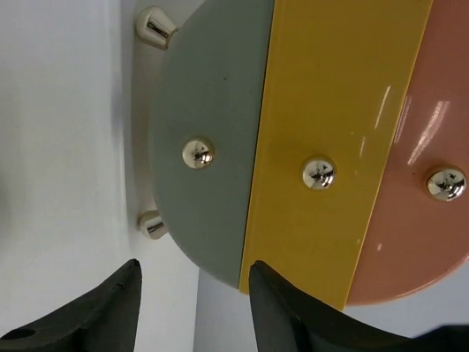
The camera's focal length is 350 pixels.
**To grab the round metal knob near (x=447, y=183), do I steer left or right?
a. right b. left**
a

**By how much should the gripper move forward to bring its tips level with the round metal knob near (x=447, y=183)?
a. 6.5 cm b. 12.4 cm c. 23.7 cm d. 45.0 cm**
a

